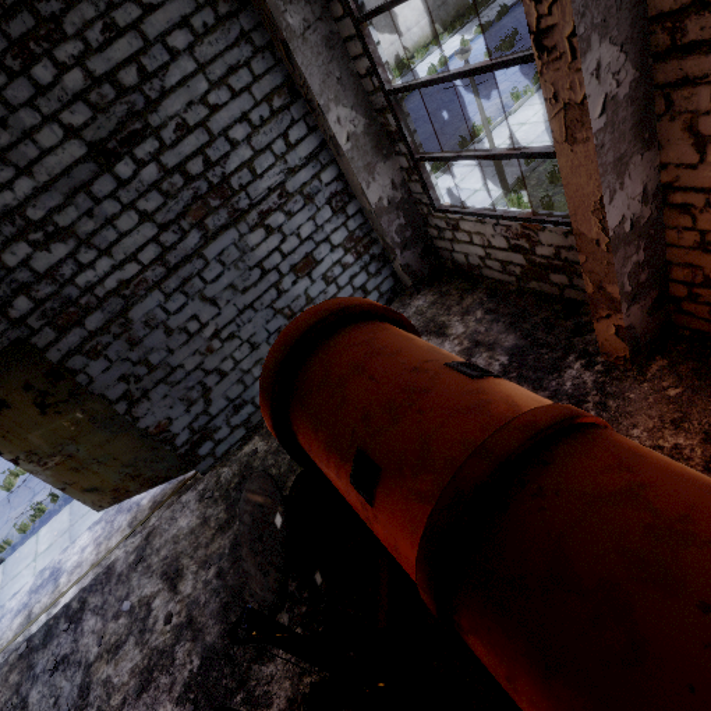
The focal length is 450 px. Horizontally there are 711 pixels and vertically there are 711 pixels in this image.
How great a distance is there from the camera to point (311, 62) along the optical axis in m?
6.64

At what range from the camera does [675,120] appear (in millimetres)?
4153

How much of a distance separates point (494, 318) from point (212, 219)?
479 centimetres

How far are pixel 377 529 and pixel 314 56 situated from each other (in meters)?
6.51

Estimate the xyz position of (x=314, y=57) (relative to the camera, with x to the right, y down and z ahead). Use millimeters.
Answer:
(-612, -4295, 6644)

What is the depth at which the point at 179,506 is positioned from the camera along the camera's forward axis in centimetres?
814

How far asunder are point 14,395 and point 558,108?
8.46 metres

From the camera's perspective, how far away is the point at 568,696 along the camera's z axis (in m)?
2.39

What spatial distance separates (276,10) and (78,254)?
4300 millimetres

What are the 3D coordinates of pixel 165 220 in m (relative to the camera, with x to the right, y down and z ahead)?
(-2.85, -1.99, 6.66)

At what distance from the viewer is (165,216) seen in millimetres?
6645

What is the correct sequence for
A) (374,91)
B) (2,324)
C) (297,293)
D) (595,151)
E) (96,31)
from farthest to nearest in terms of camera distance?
1. (297,293)
2. (374,91)
3. (2,324)
4. (96,31)
5. (595,151)

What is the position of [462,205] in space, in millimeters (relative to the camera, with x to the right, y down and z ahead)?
(1806, -2540, 7815)

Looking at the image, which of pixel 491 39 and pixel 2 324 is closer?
pixel 2 324

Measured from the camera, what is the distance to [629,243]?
4.71m

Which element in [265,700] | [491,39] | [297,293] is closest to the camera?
[265,700]

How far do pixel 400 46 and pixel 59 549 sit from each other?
93.7 feet

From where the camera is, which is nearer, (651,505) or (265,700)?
(651,505)

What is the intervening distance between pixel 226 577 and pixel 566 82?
7.14 metres

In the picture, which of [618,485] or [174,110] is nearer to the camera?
[618,485]

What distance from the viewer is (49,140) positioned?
568cm

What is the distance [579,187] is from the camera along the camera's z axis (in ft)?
14.4

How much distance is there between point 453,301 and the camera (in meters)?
8.31
